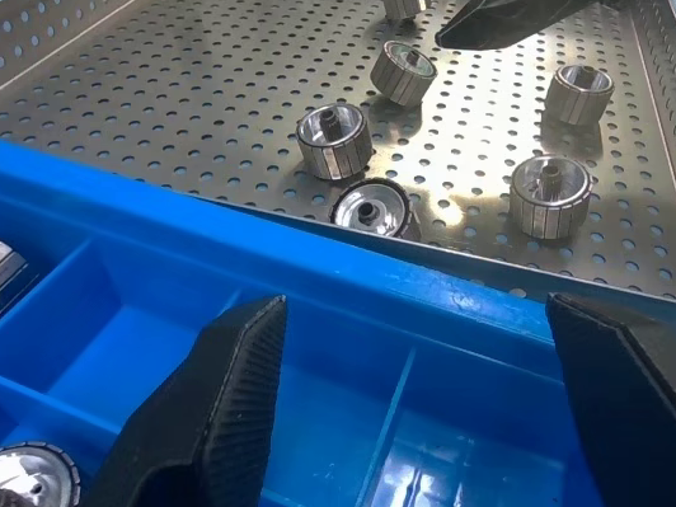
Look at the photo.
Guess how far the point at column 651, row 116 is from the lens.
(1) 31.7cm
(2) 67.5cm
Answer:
(1)
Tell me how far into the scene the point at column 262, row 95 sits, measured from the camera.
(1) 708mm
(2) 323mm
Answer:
(2)
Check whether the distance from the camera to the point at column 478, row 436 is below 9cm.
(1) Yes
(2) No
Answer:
(2)
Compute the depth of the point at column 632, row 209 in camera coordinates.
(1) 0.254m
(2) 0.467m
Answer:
(1)
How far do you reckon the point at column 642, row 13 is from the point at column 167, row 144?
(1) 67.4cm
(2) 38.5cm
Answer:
(2)
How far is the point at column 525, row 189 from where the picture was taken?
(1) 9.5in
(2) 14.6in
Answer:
(1)
